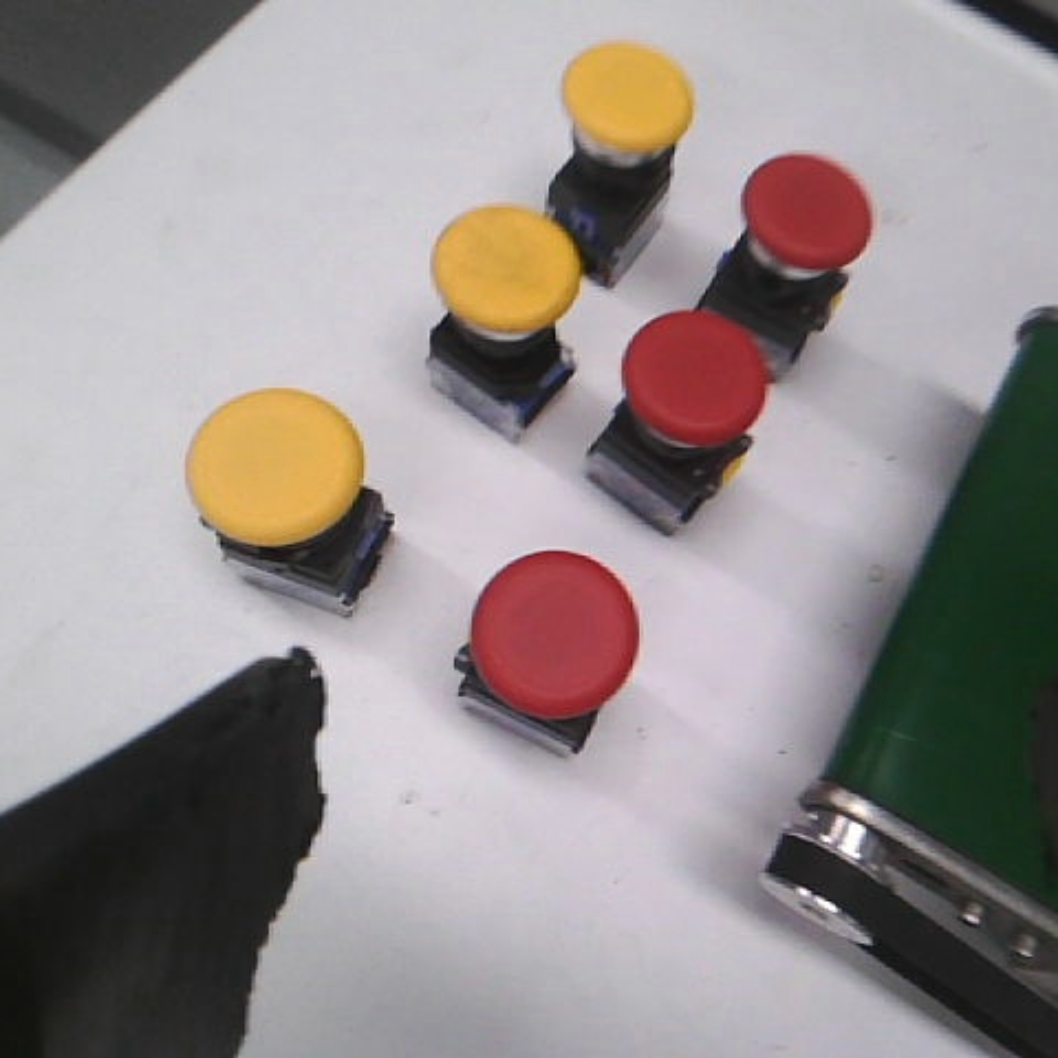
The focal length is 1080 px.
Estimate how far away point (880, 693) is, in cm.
26.1
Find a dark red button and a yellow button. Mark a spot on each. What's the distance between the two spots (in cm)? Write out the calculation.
Dark red button: at (803, 208), depth ~ 30.2 cm
Yellow button: at (278, 452), depth ~ 24.6 cm
Gap across the image ~ 14.3 cm
Depth gap = 30.2 - 24.6 = 5.6 cm
Straight-line distance = sqrt(gap across the image**2 + depth gap**2) = sqrt(14.3**2 + 5.6**2) = 15.4 cm
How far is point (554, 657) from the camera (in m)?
0.240
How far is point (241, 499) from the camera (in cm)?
24.1
